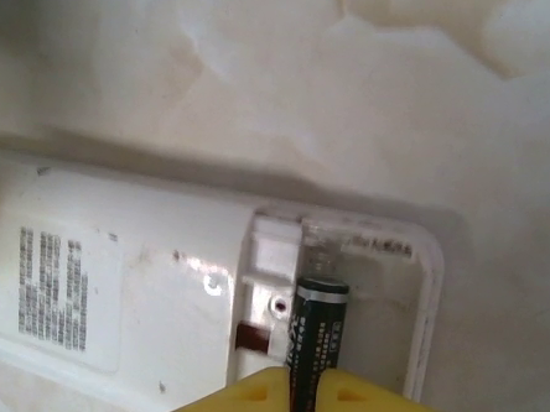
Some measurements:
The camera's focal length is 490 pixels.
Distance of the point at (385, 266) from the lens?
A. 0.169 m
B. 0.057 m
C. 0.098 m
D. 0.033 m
C.
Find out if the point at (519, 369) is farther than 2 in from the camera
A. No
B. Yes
B.
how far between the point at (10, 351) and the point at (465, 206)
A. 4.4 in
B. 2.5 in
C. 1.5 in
A.
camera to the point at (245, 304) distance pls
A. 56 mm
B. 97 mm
B.
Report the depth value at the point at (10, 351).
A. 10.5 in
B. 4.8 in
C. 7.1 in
B.
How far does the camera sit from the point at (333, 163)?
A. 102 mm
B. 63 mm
A.
